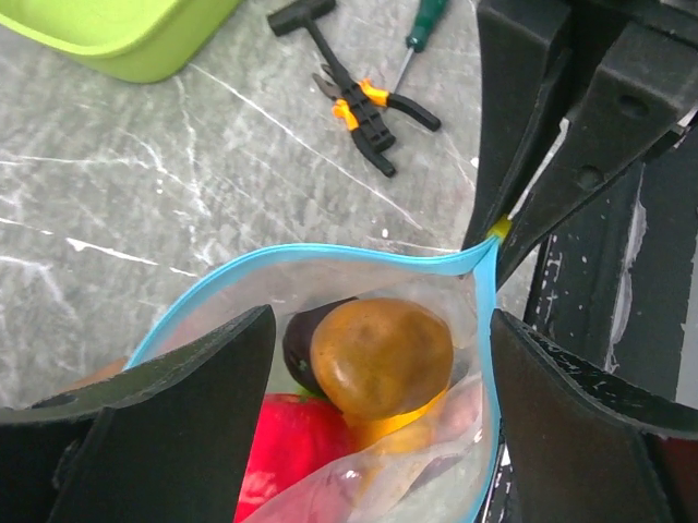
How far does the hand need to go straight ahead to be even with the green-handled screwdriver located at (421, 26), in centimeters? 38.9 centimeters in the pointing direction.
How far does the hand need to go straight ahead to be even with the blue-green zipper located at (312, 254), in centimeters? 3.6 centimeters in the pointing direction.
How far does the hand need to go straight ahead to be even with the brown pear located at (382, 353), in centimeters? 2.5 centimeters in the pointing direction.
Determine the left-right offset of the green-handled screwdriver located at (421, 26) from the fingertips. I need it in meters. 0.022 meters right, roughly.
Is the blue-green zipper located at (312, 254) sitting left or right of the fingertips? Confirmed: left.
